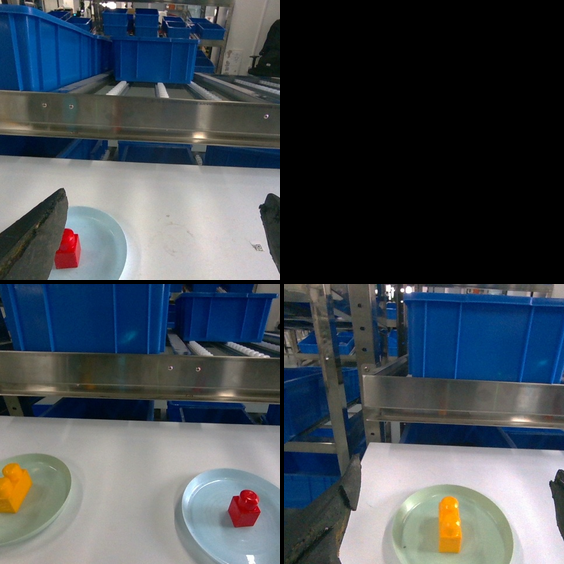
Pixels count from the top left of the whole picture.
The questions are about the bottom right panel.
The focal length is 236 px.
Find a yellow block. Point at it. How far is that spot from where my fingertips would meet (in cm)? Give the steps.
Where the fingertips would meet: at (453, 481), depth ≈ 10.0 cm
Yellow block: at (450, 525), depth ≈ 31.9 cm
Forward = object depth − fingertip depth = 31.9 − 10.0 = 21.9 cm
Right of the fingertips ≈ 1.5 cm
Down from the fingertips ≈ 11.1 cm
Total distance = √(forward² + right² + down²) = √(21.9² + 1.5² + 11.1²) = 24.6 cm
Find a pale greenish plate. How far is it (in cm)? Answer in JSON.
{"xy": [411, 530], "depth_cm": 36.8}
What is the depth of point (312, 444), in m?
0.695
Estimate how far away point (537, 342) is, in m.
0.455
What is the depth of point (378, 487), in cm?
45.3
